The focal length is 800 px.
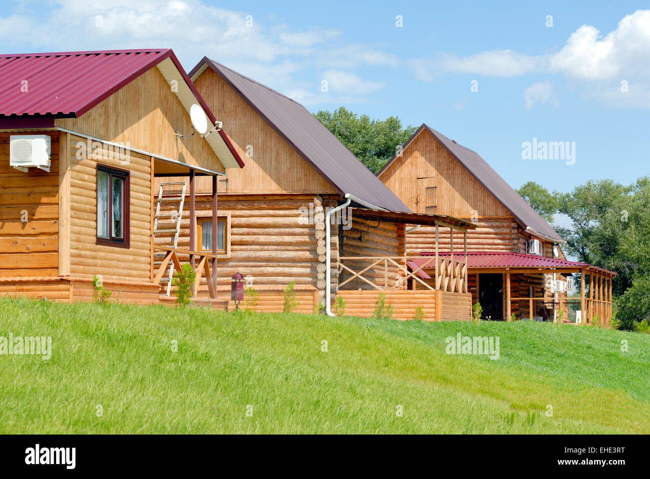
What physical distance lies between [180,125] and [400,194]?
1938cm

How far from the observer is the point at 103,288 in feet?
44.4

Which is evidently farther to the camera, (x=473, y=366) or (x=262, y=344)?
(x=473, y=366)

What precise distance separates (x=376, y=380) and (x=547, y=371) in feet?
23.3

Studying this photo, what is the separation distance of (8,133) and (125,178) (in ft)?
7.65

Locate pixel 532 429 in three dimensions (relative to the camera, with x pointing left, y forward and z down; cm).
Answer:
(-286, 1101, 263)

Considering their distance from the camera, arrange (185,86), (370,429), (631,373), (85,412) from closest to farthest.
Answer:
(85,412)
(370,429)
(185,86)
(631,373)

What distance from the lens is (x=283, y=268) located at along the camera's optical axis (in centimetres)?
2244

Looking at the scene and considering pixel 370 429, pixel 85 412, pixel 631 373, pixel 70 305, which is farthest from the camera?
pixel 631 373

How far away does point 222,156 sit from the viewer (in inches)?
734

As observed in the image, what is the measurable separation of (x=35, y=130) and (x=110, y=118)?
5.30 feet

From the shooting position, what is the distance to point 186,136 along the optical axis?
17031 millimetres

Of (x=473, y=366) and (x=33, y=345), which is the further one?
(x=473, y=366)

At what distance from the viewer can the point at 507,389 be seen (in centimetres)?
1548

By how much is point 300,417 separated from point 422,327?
1236cm

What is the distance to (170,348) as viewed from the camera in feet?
34.7

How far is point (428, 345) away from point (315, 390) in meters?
8.17

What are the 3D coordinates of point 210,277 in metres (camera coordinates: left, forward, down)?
(2.58, 17.89, 0.85)

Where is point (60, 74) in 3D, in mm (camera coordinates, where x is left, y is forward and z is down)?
(4865, 14664, -3047)

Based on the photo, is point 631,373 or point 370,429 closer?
point 370,429

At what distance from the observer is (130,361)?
9562 millimetres

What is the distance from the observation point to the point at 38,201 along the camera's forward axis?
1303 centimetres

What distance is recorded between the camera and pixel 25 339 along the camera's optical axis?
9453mm
